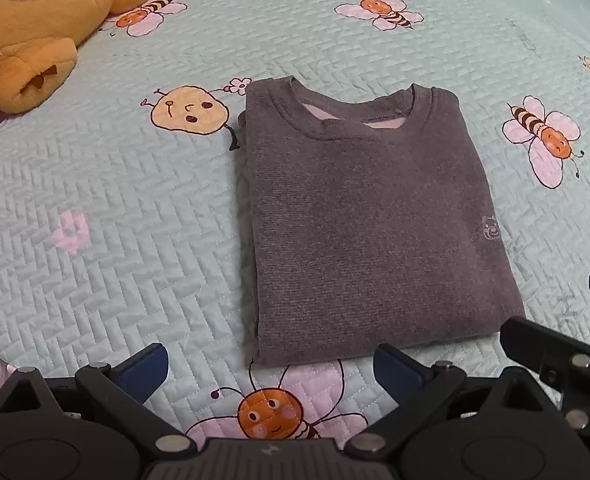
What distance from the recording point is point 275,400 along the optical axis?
9.47 inches

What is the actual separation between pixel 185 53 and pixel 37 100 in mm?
233

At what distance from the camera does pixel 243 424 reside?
233mm

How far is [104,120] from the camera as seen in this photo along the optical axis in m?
0.336

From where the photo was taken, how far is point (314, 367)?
25.0 centimetres

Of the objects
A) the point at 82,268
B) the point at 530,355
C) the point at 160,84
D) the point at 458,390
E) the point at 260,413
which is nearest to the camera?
the point at 458,390

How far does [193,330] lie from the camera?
25.9 centimetres

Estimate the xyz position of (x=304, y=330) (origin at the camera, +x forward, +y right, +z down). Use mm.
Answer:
(215, 7, 59)

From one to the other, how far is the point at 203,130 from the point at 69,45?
311 millimetres

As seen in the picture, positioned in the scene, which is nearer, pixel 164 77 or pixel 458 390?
pixel 458 390

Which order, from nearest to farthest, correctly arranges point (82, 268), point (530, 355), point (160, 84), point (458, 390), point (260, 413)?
1. point (458, 390)
2. point (530, 355)
3. point (260, 413)
4. point (82, 268)
5. point (160, 84)

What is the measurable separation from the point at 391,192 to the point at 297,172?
7.7 cm

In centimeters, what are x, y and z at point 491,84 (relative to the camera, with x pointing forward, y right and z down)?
(37.4, 28.1, -22.3)

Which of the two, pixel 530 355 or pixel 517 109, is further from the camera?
pixel 517 109

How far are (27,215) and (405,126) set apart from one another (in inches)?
16.43

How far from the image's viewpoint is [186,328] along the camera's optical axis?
0.260 m

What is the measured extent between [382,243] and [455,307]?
71 millimetres

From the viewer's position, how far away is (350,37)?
1.281 ft

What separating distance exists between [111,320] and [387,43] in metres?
0.470

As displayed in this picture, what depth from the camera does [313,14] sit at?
0.412m

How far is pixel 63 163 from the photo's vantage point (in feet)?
1.032

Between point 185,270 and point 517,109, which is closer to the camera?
point 185,270

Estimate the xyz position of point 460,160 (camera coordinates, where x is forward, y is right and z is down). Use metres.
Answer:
(0.272, 0.152, -0.075)
